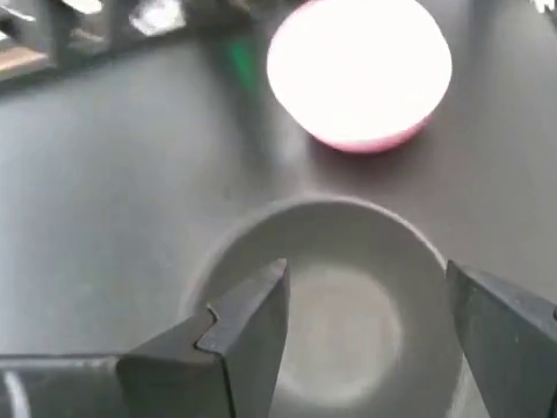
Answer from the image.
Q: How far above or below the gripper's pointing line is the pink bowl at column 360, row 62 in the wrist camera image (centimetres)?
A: 6.9 centimeters up in the wrist view.
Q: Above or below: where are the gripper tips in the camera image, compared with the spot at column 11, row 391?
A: The gripper tips appear above the spot at column 11, row 391 in the camera image.
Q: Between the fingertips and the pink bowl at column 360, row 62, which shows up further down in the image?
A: In the image, the fingertips appear further down.
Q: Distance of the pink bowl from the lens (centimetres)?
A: Somewhere near 37.2 centimeters.
